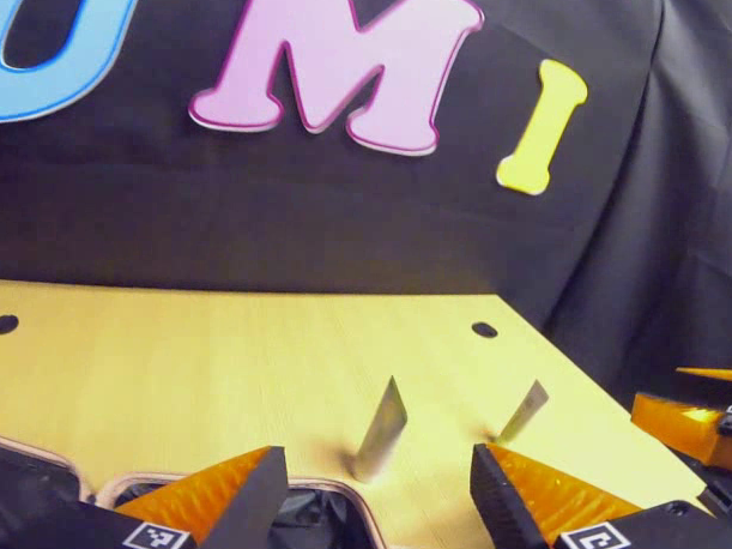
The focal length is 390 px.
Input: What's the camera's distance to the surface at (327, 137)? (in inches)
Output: Approximately 20.6 in.
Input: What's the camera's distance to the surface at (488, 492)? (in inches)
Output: Approximately 4.1 in.
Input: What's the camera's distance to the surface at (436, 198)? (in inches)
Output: Approximately 25.3 in.
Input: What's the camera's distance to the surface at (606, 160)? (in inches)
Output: Approximately 28.8 in.
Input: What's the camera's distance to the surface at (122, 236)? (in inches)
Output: Approximately 20.2 in.
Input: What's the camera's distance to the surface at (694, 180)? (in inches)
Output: Approximately 27.4 in.
